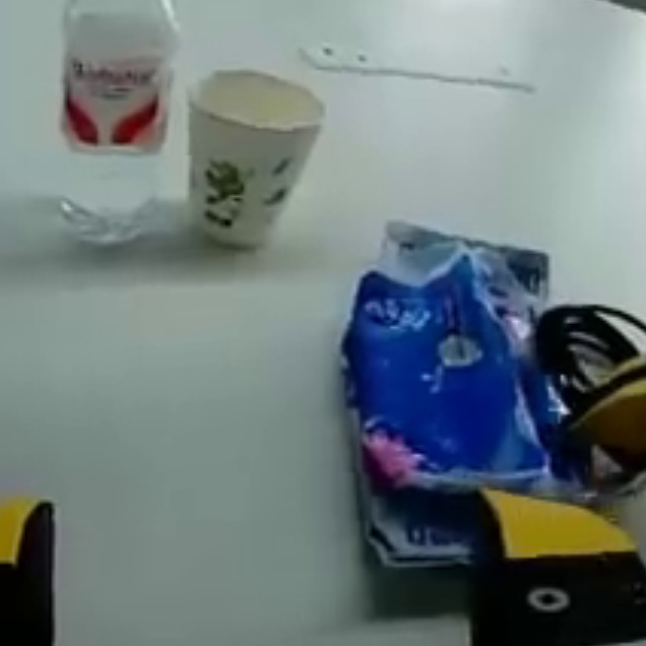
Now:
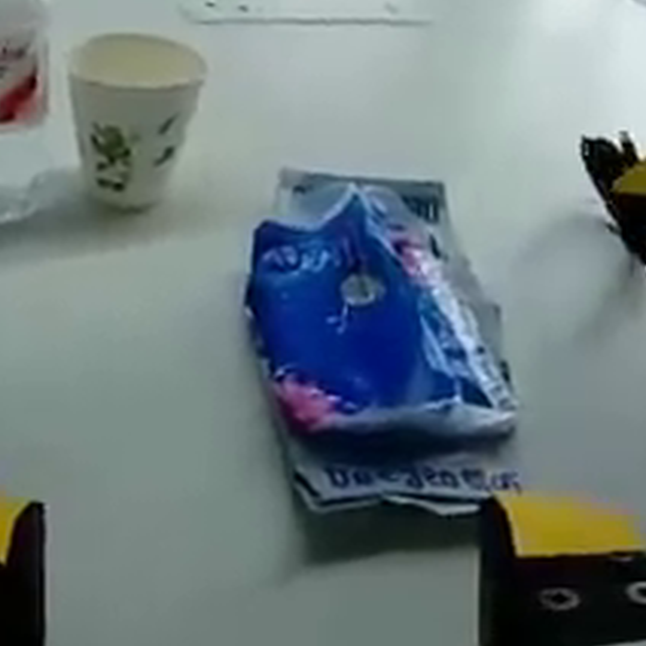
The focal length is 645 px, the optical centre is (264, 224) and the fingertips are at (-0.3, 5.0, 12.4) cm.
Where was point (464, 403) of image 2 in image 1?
[551, 476]
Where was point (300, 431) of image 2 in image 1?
[384, 485]
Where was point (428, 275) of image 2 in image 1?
[524, 344]
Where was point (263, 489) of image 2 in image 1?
[336, 537]
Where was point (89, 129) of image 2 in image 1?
[204, 162]
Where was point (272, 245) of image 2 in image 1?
[375, 297]
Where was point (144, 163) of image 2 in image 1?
[255, 201]
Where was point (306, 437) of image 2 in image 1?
[389, 492]
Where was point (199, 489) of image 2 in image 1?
[270, 529]
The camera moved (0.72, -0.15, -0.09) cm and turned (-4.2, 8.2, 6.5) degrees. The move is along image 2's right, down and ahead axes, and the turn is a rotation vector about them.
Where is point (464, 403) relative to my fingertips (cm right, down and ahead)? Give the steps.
Same point in image 1: (551, 476)
Lens distortion: too large to triangulate
Estimated depth ≈ 25.5 cm
Right of the camera ≈ 8.5 cm
Down from the camera ≈ 7.5 cm
From the fingertips = (right, down, depth) - fingertips = (8.5, 7.5, 25.5) - (-0.3, 5.0, 12.4) = (8.8, 2.5, 13.1) cm
Is that point where the fingertips would close? no
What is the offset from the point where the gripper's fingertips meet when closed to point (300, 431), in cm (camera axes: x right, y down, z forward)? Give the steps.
Same point in image 1: (384, 485)
Lens distortion: too large to triangulate
Estimated depth ≈ 24.1 cm
Right of the camera ≈ 1.4 cm
Down from the camera ≈ 8.0 cm
From the fingertips = (right, down, depth) - fingertips = (1.4, 8.0, 24.1) - (-0.3, 5.0, 12.4) = (1.7, 3.0, 11.7) cm
Is that point where the fingertips would close? no
